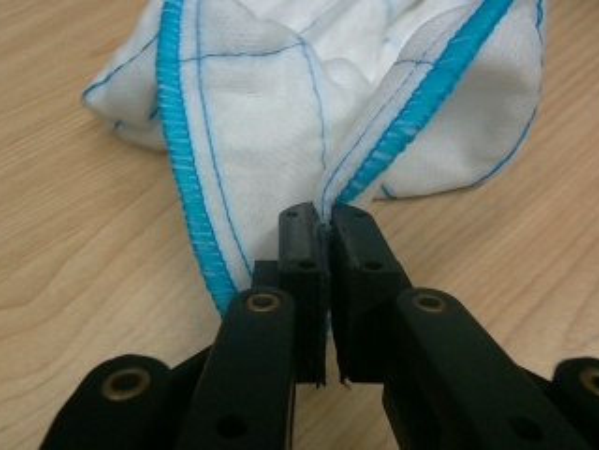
Q1. in the picture how much farther away pixel 233,252 is than pixel 281,297
[1] 3.0 cm
[2] 6.5 cm
A1. [1]

Q2. Which object lies further away from the lens, pixel 55,171 or pixel 233,197?
[1] pixel 233,197
[2] pixel 55,171
A2. [2]

Q3. the camera and the cloth at 300,104 more than 6 cm apart?
[1] No
[2] Yes
A3. [2]

